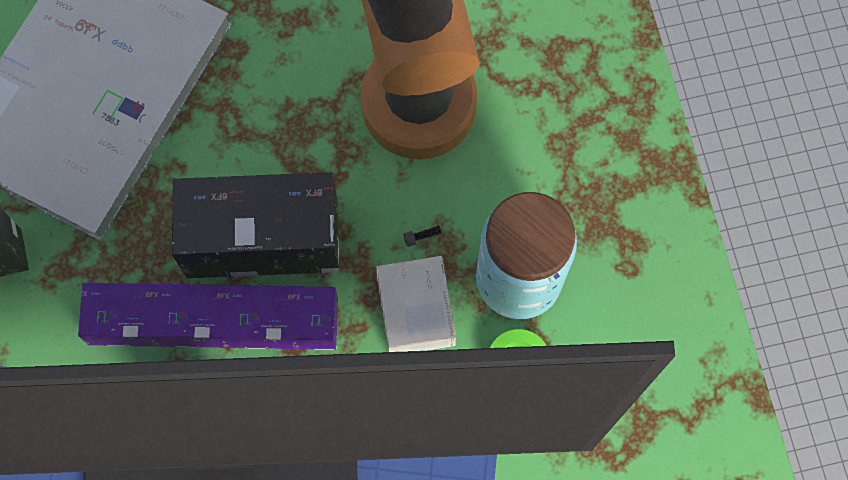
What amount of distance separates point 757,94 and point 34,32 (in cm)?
135.0

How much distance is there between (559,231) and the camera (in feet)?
3.459

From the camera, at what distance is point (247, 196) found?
112.5cm

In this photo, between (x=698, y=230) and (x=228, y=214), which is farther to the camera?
(x=698, y=230)

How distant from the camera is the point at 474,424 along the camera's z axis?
2.911 feet

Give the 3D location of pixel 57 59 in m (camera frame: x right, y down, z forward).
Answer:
(-0.317, -0.156, 1.213)

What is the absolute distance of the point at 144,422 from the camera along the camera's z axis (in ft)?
2.709

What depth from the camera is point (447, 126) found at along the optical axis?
1.184 m

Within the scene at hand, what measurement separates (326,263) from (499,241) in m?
0.173

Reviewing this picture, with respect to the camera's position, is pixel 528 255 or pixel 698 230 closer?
pixel 528 255

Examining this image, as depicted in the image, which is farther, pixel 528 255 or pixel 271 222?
pixel 271 222

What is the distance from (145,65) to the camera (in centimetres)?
121.2

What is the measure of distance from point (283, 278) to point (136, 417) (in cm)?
38.5

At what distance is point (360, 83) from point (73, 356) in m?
0.339

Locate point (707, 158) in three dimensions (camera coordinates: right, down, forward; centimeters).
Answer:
(44.8, -12.9, 221.8)

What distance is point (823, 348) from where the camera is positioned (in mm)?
2134

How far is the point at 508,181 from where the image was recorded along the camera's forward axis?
1.208 m

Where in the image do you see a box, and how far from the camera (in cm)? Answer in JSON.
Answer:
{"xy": [255, 225], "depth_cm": 111.8}
